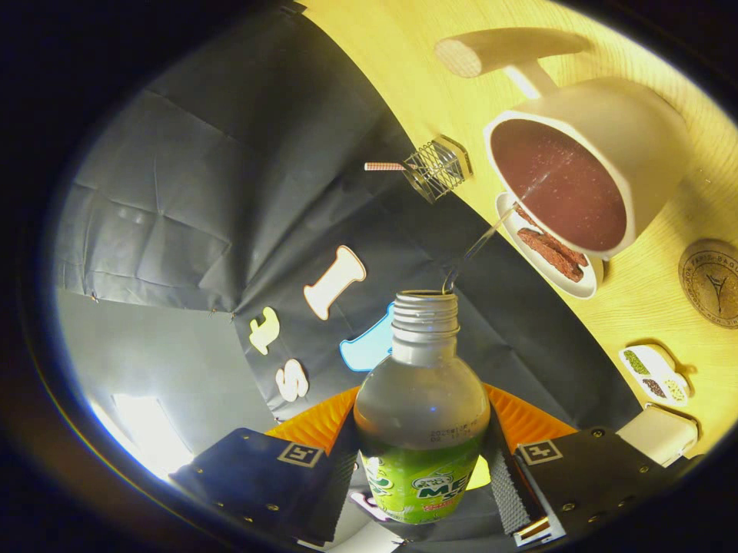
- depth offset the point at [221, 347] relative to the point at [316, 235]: 11 inches
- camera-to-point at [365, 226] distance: 34 inches
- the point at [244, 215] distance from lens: 34 inches
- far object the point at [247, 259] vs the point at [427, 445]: the point at [247, 259]
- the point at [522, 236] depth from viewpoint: 13 inches
